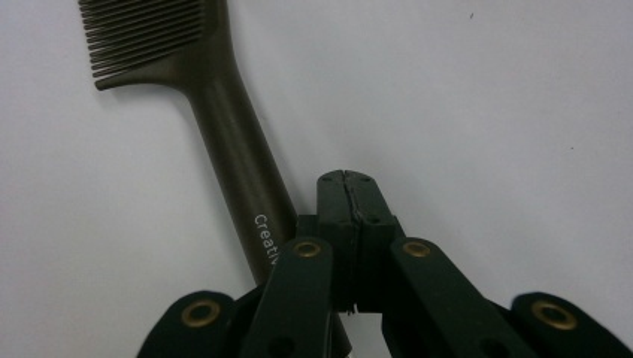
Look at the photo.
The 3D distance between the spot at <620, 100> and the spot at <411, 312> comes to sixteen centimetres.
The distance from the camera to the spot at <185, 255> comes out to ten centimetres.
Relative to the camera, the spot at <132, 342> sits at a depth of ten centimetres.
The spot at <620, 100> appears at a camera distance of fifteen centimetres.
